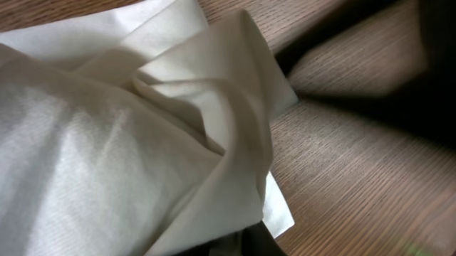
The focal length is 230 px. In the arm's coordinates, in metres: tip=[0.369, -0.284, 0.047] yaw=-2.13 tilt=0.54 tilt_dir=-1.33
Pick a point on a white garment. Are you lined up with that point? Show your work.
White garment: pixel (137, 148)
Spot straight below the gripper: (192, 174)
Offset right in the picture ≈ -0.033 m
Offset up in the picture ≈ 0.025 m
Picture right, in the arm's axes = (cos(yaw), sin(yaw)) = (cos(-2.13), sin(-2.13)) = (-0.531, -0.848)
Picture up, in the arm's axes = (-sin(yaw), cos(yaw)) = (0.848, -0.531)
Move = offset right × picture right + offset up × picture up = -0.033 × (-0.531, -0.848) + 0.025 × (0.848, -0.531) = (0.039, 0.015) m
Target = tip + move = (0.369, -0.284) + (0.039, 0.015) = (0.408, -0.269) m
Distance to move = √(0.039² + 0.015²) = 0.042 m
Lined up (within 0.02 m)? 0.042 ≥ 0.02, so no
